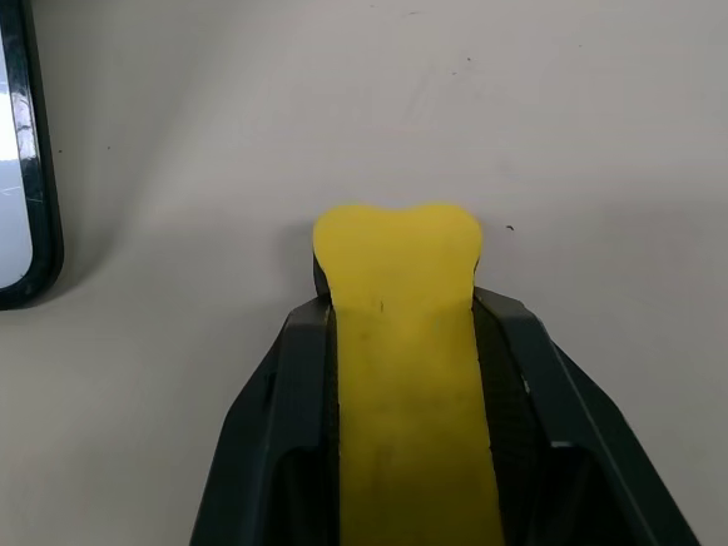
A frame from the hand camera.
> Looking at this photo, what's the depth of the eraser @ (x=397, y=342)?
9 centimeters
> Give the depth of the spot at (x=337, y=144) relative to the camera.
12 centimeters
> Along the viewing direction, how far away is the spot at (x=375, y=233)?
10 centimeters
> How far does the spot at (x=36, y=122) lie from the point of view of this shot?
9 centimeters
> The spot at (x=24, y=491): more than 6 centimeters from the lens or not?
yes
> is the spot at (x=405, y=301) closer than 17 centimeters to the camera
yes
